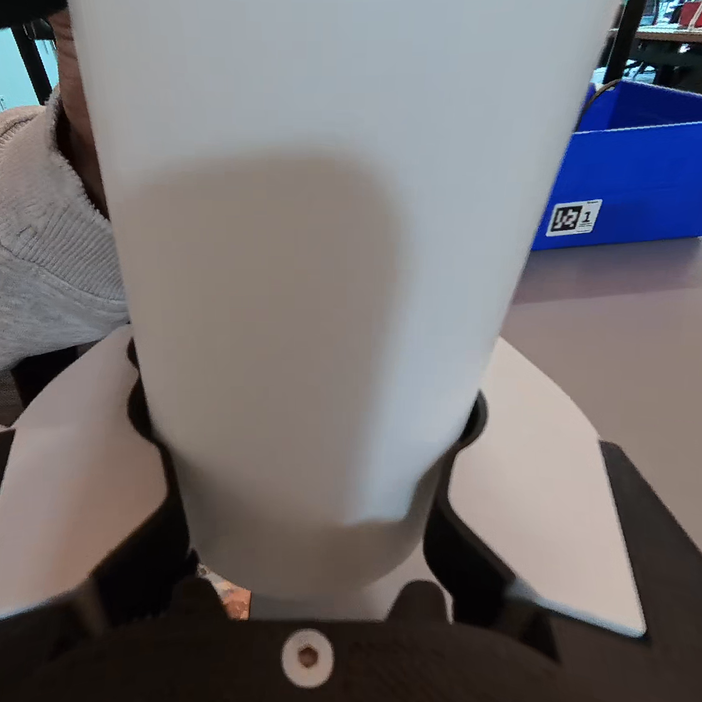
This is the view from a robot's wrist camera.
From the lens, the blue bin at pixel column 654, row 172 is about 38.3 cm away.
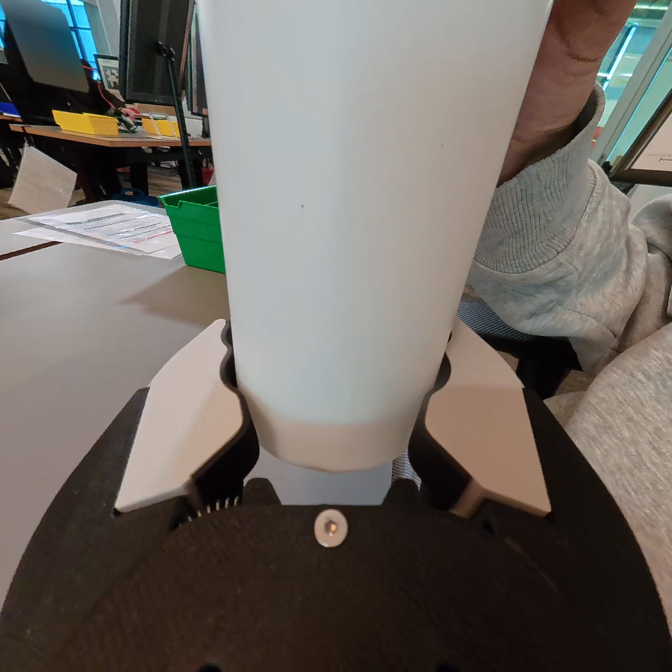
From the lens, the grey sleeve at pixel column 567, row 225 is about 18.1 cm away.
